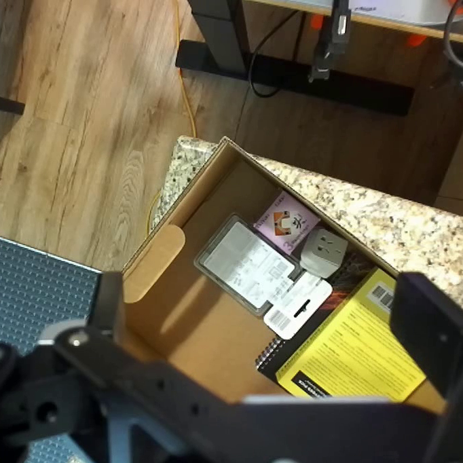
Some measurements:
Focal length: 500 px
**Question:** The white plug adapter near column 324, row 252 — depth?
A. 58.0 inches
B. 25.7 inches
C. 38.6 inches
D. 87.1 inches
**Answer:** B. 25.7 inches

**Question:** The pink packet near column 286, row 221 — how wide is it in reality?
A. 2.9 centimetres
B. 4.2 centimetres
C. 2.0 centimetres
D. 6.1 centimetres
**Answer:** D. 6.1 centimetres

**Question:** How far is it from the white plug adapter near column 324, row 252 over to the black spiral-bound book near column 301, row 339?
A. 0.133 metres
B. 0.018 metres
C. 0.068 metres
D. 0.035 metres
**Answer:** A. 0.133 metres

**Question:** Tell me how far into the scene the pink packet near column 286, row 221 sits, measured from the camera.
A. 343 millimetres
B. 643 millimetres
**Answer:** B. 643 millimetres

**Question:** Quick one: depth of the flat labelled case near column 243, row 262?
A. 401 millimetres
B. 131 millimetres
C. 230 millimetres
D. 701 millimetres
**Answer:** D. 701 millimetres

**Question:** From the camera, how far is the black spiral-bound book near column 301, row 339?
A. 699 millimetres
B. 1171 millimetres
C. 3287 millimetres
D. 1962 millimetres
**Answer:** A. 699 millimetres

